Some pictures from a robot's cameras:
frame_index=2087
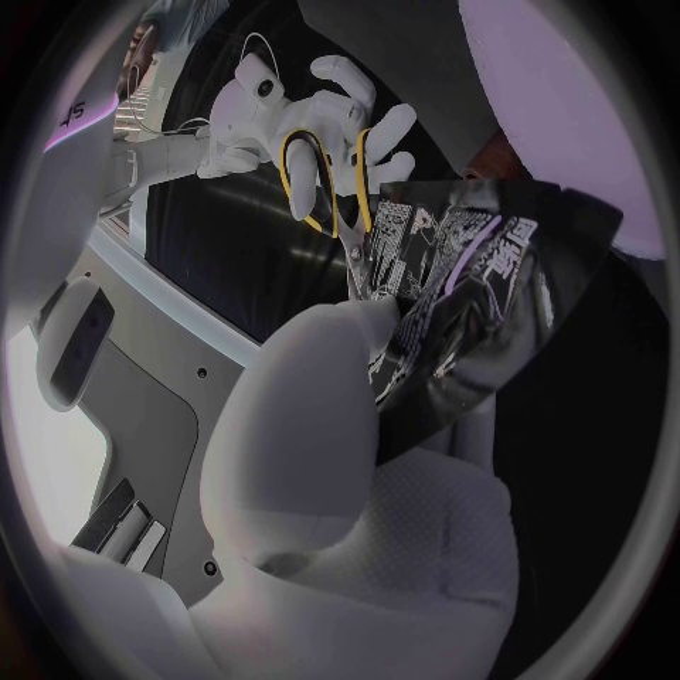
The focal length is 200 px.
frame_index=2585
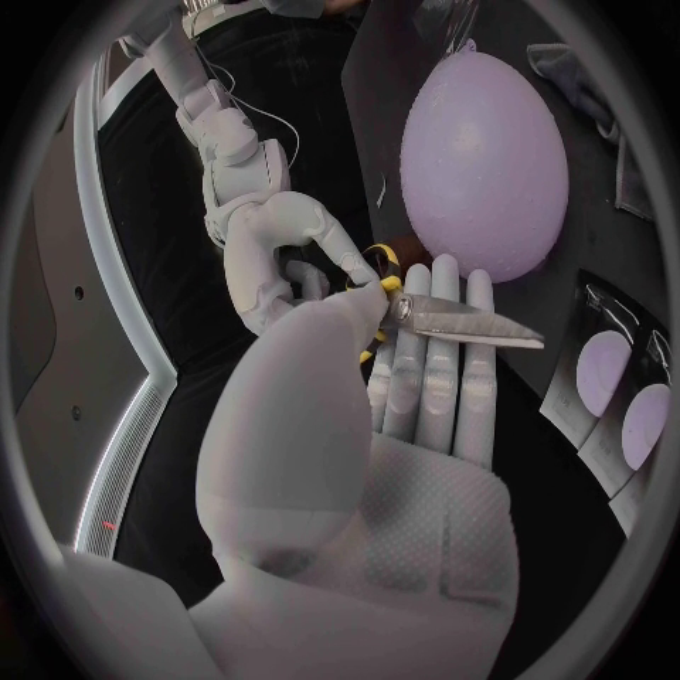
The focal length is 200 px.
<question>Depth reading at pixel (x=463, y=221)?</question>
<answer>0.4 ft.</answer>
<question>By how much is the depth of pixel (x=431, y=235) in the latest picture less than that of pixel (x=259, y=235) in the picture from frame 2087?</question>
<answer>3.3 ft.</answer>
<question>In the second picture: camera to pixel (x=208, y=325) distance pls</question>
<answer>4.0 ft.</answer>
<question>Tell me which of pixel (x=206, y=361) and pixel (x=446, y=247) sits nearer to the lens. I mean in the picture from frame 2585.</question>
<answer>Pixel (x=446, y=247).</answer>
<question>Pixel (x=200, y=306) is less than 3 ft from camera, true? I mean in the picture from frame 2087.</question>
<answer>Nope.</answer>
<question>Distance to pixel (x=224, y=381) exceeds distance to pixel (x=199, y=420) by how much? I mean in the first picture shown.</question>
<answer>0.8 ft.</answer>
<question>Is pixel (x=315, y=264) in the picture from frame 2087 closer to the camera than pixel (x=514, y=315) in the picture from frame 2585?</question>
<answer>Nope.</answer>
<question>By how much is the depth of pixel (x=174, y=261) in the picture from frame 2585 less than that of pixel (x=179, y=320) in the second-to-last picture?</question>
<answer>0.9 ft.</answer>
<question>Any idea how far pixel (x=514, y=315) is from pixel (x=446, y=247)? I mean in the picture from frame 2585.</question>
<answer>0.6 ft.</answer>
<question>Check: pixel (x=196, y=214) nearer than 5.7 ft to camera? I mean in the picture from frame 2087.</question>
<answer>Yep.</answer>
